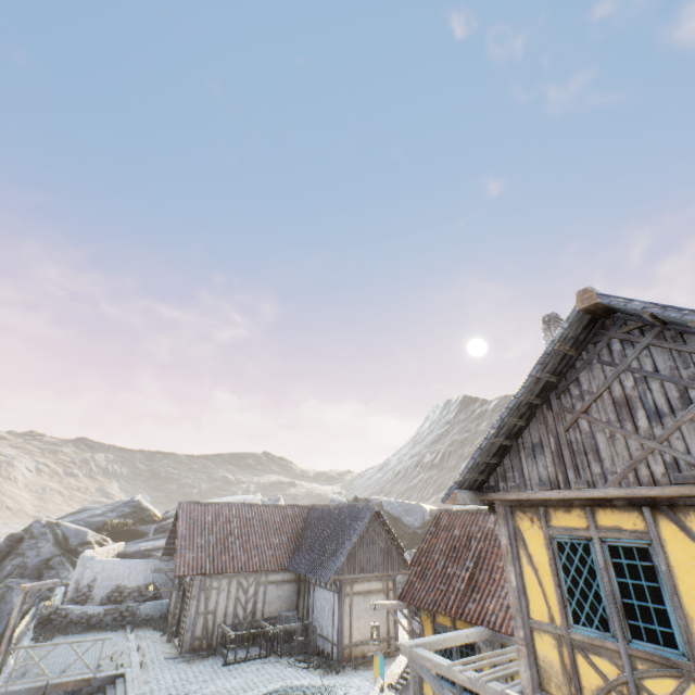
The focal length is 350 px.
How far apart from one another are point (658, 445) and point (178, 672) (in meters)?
17.5

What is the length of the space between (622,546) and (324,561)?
1380 cm

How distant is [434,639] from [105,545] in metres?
29.9

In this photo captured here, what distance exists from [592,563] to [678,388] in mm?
2959

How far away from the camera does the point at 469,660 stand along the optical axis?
23.6 ft

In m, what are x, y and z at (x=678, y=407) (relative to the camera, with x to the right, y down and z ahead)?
(4.57, 0.83, 4.80)

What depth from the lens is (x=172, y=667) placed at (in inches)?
539

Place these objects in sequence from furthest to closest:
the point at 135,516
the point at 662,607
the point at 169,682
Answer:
the point at 135,516
the point at 169,682
the point at 662,607

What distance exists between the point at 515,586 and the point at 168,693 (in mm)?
12870

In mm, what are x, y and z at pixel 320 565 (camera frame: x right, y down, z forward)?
(-1223, 10005, 15969)

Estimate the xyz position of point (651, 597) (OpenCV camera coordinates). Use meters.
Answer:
(4.16, 3.43, 4.76)

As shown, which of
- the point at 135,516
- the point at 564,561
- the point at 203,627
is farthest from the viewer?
the point at 135,516

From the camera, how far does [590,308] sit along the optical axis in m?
5.59

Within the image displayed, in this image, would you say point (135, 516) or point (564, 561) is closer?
point (564, 561)

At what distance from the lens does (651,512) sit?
4.97 metres

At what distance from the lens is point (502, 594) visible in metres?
9.85

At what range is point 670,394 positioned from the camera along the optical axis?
193 inches

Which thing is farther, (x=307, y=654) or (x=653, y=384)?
(x=307, y=654)

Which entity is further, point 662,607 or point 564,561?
point 564,561

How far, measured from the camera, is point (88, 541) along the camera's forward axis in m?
26.7

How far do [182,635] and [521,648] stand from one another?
15508mm

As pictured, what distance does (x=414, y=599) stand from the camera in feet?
38.0

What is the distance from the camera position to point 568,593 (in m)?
5.59
